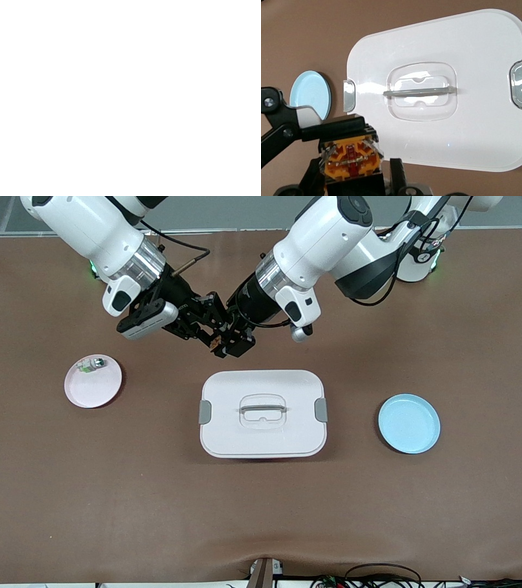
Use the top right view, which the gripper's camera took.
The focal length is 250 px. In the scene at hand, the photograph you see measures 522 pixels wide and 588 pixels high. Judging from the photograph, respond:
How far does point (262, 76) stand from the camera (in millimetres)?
925

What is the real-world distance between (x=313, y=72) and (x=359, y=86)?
1.046 feet

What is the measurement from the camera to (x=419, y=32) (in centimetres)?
42.1

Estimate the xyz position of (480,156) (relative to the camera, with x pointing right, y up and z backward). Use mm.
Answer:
(126, -83, -372)

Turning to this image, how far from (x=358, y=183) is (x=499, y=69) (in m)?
0.29

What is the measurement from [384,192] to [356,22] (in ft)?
2.03

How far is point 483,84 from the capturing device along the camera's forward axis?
371 millimetres

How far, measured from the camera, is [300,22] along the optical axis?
81.7 centimetres

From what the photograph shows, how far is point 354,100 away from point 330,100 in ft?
0.84

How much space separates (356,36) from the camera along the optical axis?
0.69 meters

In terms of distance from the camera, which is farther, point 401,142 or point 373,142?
point 401,142

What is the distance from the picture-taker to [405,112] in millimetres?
435

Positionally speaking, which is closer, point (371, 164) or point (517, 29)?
point (371, 164)

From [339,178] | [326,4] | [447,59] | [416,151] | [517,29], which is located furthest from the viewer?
[326,4]

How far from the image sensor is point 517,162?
35.0 cm

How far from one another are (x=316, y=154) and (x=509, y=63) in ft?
1.94

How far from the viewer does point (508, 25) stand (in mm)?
354

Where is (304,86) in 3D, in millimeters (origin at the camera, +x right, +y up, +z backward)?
(-279, 37, -777)

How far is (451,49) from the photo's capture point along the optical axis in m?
0.39

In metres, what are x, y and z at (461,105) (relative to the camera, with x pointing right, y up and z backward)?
(0.104, -0.010, -0.386)

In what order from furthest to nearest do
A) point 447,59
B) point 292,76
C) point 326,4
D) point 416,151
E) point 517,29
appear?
point 292,76
point 326,4
point 416,151
point 447,59
point 517,29

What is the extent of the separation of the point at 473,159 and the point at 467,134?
1.39 inches

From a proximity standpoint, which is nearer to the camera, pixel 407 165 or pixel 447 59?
pixel 447 59
